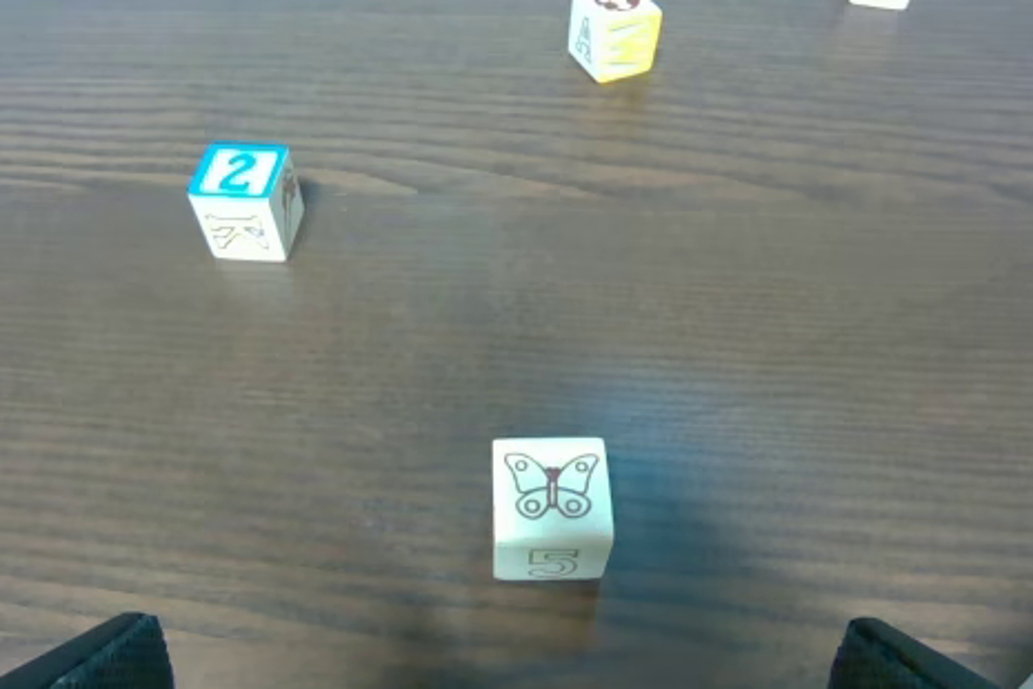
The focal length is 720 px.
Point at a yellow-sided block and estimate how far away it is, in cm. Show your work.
Location: (616, 32)
Edge pixels: (569, 41), (658, 41)
Span in pixels = 658 - 569 = 89 px
Physical span ≈ 4.1 cm
Depth = focal length · physical span / span in pixels = 720 · 4.1 / 89 = 33.2 cm
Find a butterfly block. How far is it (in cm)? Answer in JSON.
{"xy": [549, 507], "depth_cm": 18.1}
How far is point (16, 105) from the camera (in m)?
0.331
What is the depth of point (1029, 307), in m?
0.261
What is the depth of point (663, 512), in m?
0.216
